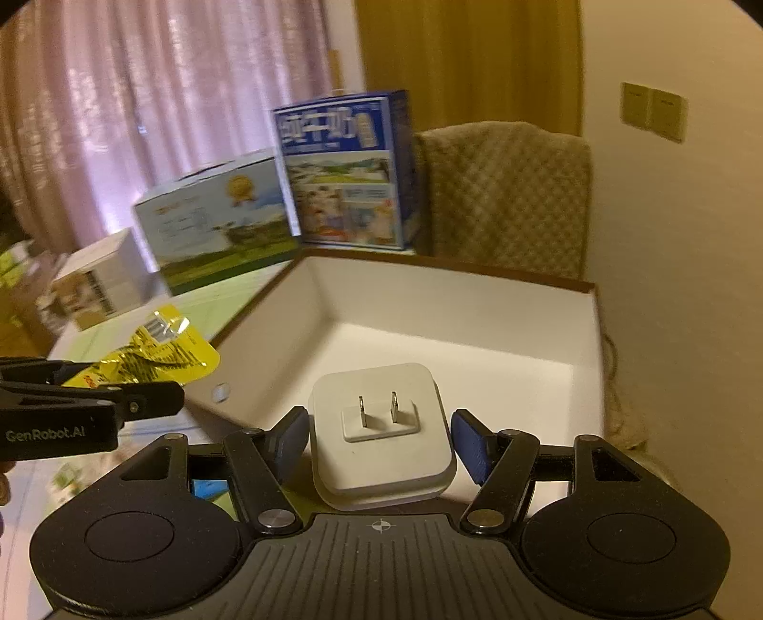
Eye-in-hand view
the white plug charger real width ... 5cm
